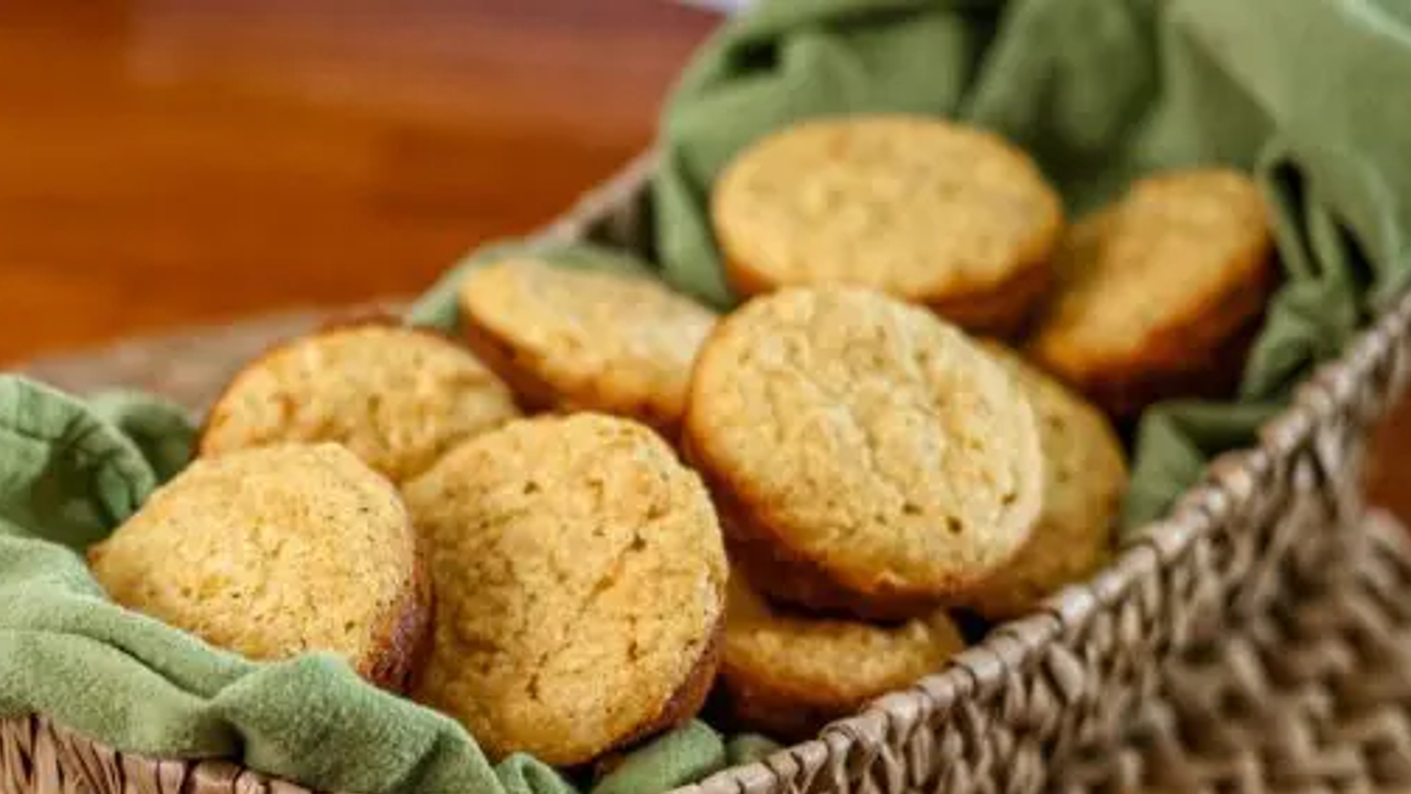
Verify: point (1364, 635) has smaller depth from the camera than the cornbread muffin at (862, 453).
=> No.
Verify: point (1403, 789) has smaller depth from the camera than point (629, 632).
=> No.
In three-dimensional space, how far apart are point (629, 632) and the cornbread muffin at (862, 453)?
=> roughly 6.5 centimeters
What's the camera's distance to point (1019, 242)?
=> Estimated at 64.7 centimeters.
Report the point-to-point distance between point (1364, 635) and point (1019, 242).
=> 13.8 centimeters or so.
